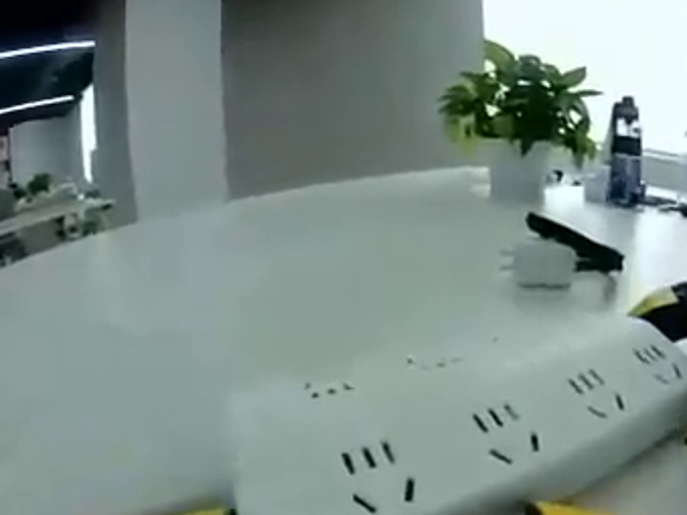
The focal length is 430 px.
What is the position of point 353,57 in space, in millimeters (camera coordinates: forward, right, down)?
(2732, 50, -1378)

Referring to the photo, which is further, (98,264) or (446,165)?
(446,165)

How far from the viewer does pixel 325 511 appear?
0.332 ft

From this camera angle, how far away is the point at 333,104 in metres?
2.94

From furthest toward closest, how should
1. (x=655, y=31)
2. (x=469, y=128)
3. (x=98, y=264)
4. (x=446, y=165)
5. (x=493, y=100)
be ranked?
(x=446, y=165)
(x=655, y=31)
(x=469, y=128)
(x=493, y=100)
(x=98, y=264)

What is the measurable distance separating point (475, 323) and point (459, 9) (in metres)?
2.55

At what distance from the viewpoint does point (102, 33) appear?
2352mm

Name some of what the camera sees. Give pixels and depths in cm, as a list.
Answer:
- power strip (467, 443): 12.2 cm

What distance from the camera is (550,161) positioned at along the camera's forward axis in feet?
2.85

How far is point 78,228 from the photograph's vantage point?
2.76 metres

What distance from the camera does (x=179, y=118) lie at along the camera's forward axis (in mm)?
2570

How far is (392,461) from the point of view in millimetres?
117

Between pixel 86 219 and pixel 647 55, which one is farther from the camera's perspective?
pixel 86 219

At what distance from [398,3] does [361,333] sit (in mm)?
2774

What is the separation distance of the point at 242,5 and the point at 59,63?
7.639 feet

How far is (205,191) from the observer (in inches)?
111.08

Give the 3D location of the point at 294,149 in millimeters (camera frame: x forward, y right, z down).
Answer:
(3263, -381, -847)

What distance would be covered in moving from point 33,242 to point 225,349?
146.86 inches
